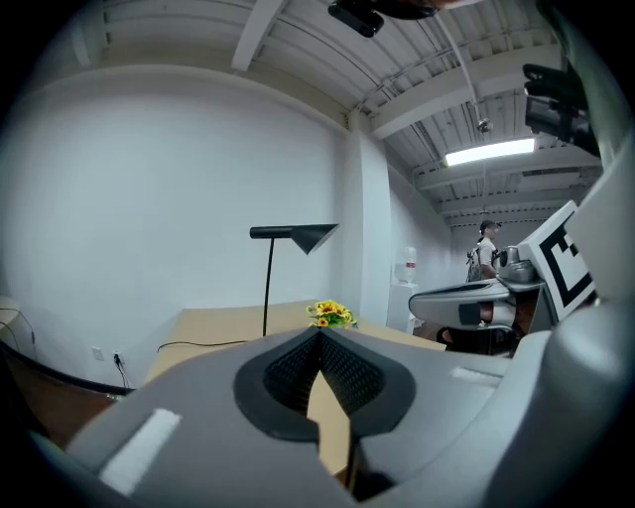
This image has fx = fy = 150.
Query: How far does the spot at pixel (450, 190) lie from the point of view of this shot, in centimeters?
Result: The range from the camera to the spot at pixel (450, 190) is 285.9 centimeters.
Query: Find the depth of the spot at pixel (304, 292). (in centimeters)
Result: The distance from the camera to the spot at pixel (304, 292) is 118.6 centimeters.
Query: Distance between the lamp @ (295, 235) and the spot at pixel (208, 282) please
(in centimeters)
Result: A string stretched from the lamp @ (295, 235) to the spot at pixel (208, 282) would measure 73.1 centimeters.
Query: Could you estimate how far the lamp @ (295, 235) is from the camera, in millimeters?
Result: The camera sees the lamp @ (295, 235) at a depth of 471 millimeters.
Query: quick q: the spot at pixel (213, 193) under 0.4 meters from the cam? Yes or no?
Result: no
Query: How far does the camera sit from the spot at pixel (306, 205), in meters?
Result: The distance between the lens and the spot at pixel (306, 205) is 1.201 meters.
